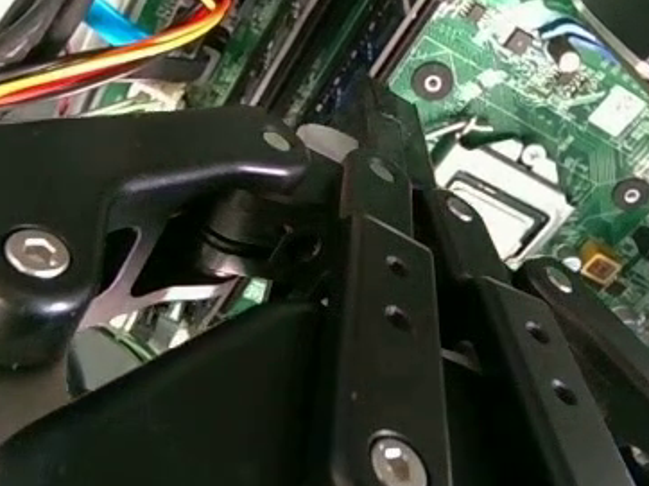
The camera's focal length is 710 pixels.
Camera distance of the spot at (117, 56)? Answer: 14.9 cm
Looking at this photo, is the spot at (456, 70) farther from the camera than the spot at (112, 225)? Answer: Yes
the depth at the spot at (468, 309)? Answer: 10.5 cm
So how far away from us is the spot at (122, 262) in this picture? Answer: 10.1 cm
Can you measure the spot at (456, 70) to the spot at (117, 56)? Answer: 9.5 cm
